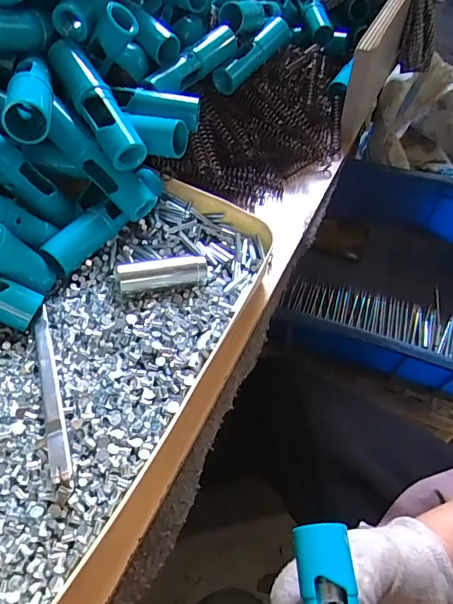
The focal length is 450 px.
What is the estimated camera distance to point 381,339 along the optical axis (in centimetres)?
57.9

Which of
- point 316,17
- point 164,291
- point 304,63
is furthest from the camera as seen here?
point 316,17

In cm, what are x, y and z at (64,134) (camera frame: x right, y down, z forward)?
(-13.2, -13.7, 36.6)

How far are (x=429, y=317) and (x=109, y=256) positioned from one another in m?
0.554

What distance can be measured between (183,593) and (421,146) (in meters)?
1.016

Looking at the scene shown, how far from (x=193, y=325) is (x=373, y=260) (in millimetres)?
544

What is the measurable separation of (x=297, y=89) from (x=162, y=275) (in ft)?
1.007

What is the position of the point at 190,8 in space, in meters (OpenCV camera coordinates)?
(-0.036, -0.297, 0.451)

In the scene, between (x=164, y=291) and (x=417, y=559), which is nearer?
(x=417, y=559)

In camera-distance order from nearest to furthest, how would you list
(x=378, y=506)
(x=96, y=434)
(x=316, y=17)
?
(x=96, y=434) → (x=378, y=506) → (x=316, y=17)

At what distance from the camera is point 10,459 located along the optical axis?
0.860 feet

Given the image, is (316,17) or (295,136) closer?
(295,136)

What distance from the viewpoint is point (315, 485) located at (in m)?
0.549

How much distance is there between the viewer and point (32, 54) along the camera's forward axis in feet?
1.214

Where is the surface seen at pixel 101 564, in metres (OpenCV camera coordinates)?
(-0.075, 0.157, 0.274)

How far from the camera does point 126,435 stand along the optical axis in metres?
0.276

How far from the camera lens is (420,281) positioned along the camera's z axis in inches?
30.60

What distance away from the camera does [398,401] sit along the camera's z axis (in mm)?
697

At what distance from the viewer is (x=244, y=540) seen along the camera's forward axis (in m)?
0.801

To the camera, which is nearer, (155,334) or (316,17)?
(155,334)

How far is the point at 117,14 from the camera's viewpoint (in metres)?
0.374

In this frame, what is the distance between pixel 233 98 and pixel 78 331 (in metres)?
0.322

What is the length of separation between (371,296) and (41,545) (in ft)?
2.091
